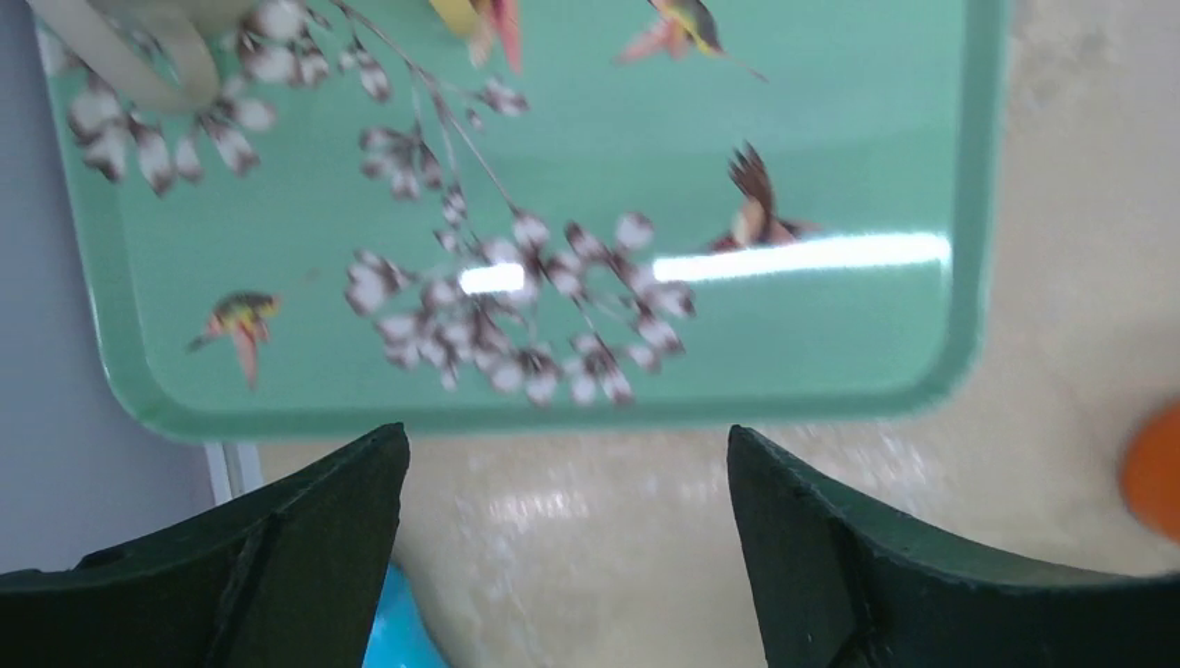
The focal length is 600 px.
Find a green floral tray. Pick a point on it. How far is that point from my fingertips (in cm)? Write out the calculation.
Where the fingertips would meet: at (567, 437), depth ~ 14.8 cm
Green floral tray: at (644, 230), depth ~ 30.3 cm
Ahead = object depth - fingertip depth = 30.3 - 14.8 = 15.5 cm
Right of the fingertips ~ 3.1 cm
Down from the fingertips ~ -7.9 cm
Total distance = sqrt(ahead**2 + right**2 + down**2) = sqrt(15.5**2 + 3.1**2 + (-7.9)**2) = 17.7 cm
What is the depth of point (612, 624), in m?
0.348
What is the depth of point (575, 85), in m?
0.291
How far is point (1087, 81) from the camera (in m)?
0.295
